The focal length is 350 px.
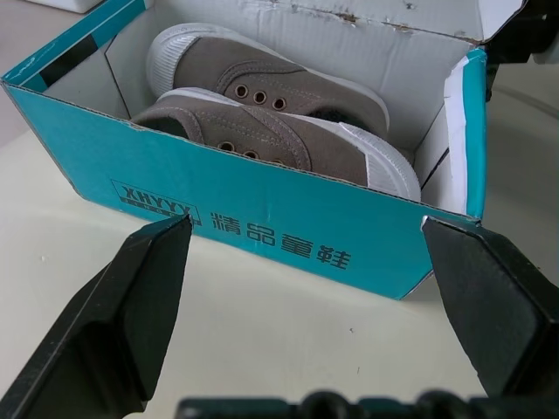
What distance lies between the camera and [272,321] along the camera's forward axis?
0.18 metres

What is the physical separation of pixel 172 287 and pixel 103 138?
0.11 m

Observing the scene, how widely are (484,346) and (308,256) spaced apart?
11.5 cm

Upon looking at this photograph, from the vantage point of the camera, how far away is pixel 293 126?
177 millimetres

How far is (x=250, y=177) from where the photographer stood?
0.15m

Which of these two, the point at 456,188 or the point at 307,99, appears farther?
the point at 307,99

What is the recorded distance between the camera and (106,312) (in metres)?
0.06

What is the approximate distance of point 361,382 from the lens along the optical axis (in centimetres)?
16.7

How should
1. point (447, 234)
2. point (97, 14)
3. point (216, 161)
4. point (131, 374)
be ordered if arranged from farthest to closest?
point (97, 14) > point (216, 161) > point (447, 234) > point (131, 374)

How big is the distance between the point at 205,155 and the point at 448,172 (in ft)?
0.37

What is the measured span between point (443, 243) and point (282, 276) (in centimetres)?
11.5

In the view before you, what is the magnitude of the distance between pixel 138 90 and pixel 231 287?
152 millimetres

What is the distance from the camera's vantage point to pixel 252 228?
0.18 metres

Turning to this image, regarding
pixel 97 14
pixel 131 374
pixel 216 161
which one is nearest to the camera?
pixel 131 374

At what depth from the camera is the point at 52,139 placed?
6.87 inches

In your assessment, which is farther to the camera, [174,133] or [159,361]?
[174,133]

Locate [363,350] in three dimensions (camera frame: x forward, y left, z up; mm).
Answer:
(175, -43, -72)

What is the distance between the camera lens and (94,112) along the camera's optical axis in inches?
5.78

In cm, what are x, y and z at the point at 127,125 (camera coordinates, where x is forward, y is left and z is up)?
(14.6, 6.4, 3.7)

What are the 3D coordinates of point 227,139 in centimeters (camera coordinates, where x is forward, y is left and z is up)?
(17.8, 2.7, 3.7)

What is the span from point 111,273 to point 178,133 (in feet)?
0.42

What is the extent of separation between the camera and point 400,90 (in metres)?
0.24

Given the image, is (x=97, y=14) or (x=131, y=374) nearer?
(x=131, y=374)
